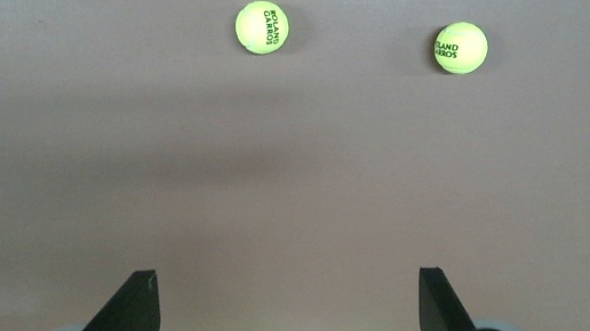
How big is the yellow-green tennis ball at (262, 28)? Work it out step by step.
Actual size ≈ 6.7 cm
Endpoints: (262, 1), (262, 54)
Size in pixels = 54 - 1 = 53 px
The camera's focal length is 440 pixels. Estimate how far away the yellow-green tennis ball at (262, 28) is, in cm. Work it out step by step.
Depth = focal length * actual size / size in pixels = 440 * 6.7 / 53 = 55.6 cm
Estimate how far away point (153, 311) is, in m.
0.147
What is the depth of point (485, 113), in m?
0.641
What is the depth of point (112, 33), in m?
0.617
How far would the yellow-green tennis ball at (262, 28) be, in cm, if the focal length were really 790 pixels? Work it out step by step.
Depth = focal length * actual size / size in pixels = 790 * 6.7 / 53 = 99.9 cm
